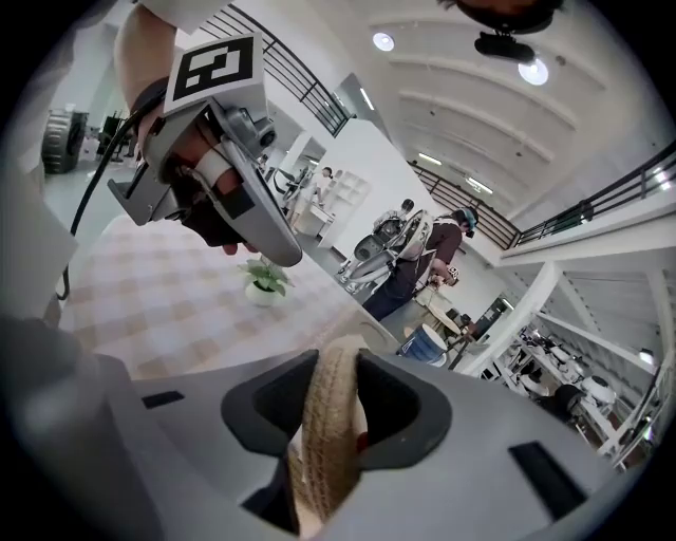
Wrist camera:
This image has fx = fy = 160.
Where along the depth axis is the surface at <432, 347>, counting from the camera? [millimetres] 263 millimetres
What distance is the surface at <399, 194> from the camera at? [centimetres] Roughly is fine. 317 centimetres
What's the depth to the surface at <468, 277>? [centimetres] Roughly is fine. 419 centimetres
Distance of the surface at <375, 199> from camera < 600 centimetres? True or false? true
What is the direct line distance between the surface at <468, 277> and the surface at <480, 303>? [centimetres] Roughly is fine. 95 centimetres
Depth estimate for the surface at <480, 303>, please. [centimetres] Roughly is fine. 403 centimetres
